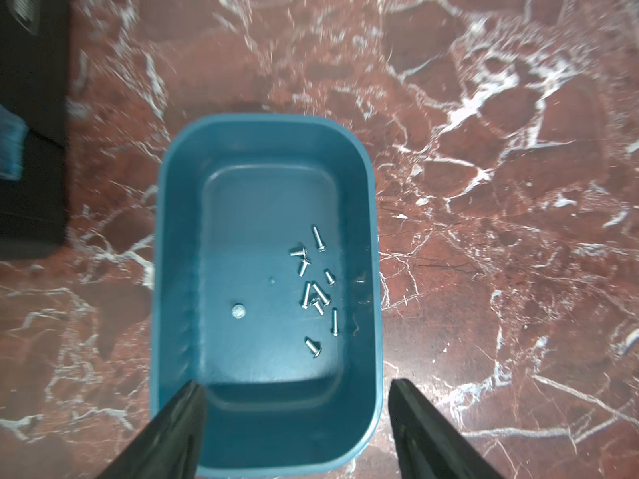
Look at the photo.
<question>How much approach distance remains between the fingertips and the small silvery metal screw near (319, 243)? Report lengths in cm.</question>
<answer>Something like 17 cm.</answer>
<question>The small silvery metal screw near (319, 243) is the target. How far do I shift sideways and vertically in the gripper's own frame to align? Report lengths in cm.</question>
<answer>It's 2 cm to the right and 3 cm down in the gripper's frame.</answer>
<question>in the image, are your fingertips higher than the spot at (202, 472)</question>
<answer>Yes.</answer>
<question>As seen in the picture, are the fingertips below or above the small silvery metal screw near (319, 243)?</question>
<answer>The fingertips appear below the small silvery metal screw near (319, 243) in the picture.</answer>
